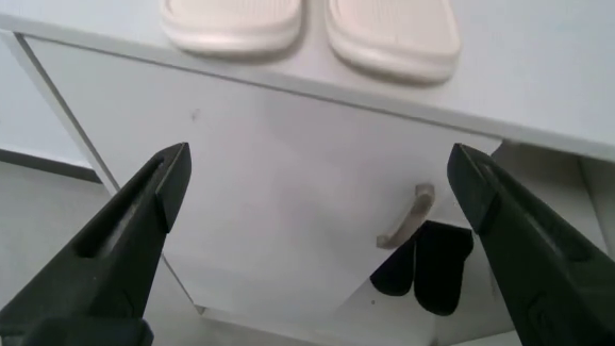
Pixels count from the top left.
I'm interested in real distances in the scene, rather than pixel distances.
The distance separating the point at (98, 303) and the point at (126, 197) is roughly 3 cm.
The distance separating the point at (505, 267) and the point at (455, 6) is roughly 18 cm.
The distance separating the point at (569, 329) and the point at (468, 162) is roughly 5 cm.
With the point at (505, 267) set to zero depth, the point at (455, 6) sits at 13 cm.
The camera is separated from the point at (98, 303) by 6 cm.
Measured from the camera, the point at (569, 329) is 7 cm away.
